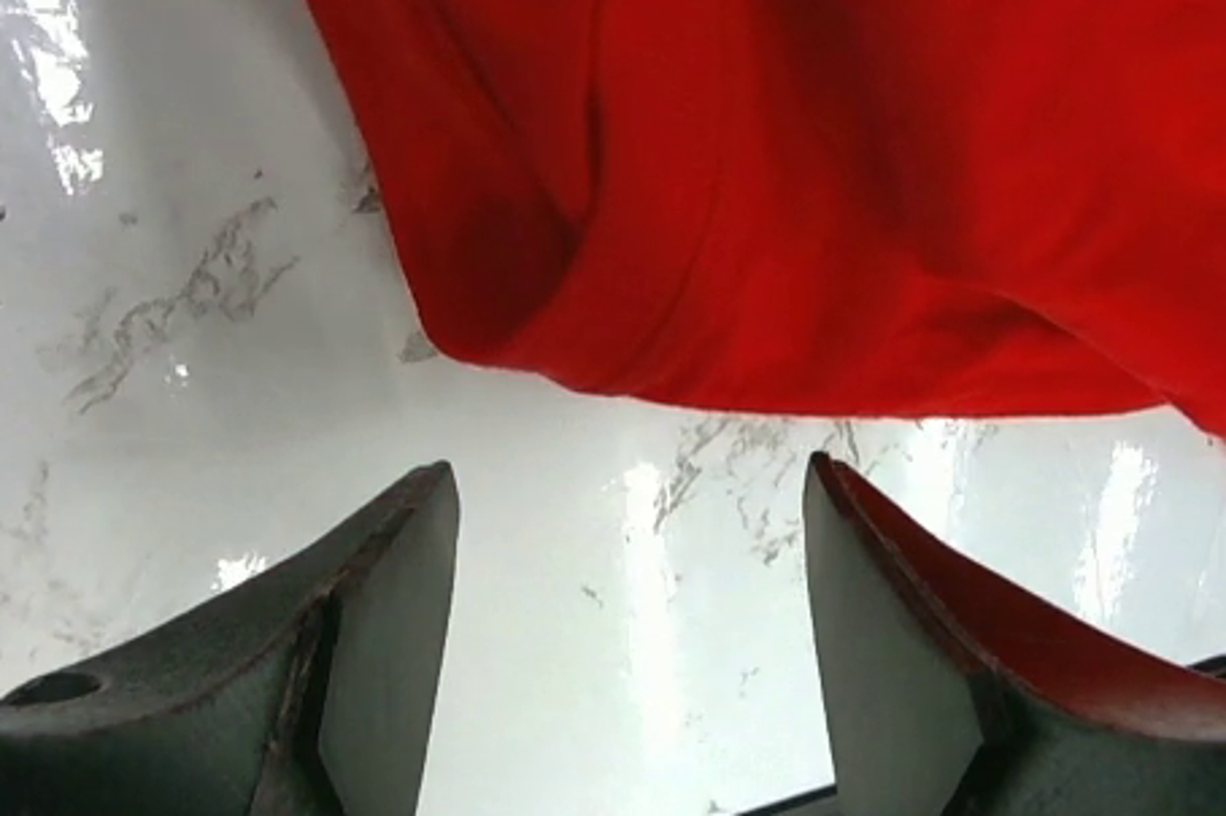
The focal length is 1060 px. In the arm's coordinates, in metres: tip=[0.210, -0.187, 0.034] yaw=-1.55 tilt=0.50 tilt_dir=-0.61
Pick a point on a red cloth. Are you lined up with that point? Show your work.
Red cloth: pixel (833, 58)
Going straight down, the gripper lands at: (574, 399)
Offset right in the picture ≈ 0.033 m
Offset up in the picture ≈ 0.055 m
Picture right, in the arm's axes = (cos(yaw), sin(yaw)) = (cos(-1.55), sin(-1.55)) = (0.021, -1.000)
Picture up, in the arm's axes = (-sin(yaw), cos(yaw)) = (1.000, 0.021)
Move = offset right × picture right + offset up × picture up = 0.033 × (0.021, -1.000) + 0.055 × (1.000, 0.021) = (0.056, -0.032) m
Target = tip + move = (0.210, -0.187) + (0.056, -0.032) = (0.266, -0.219) m
Distance to move = √(0.056² + (-0.032)²) = 0.064 m
Lined up (within 0.02 m)? 0.064 ≥ 0.02, so no
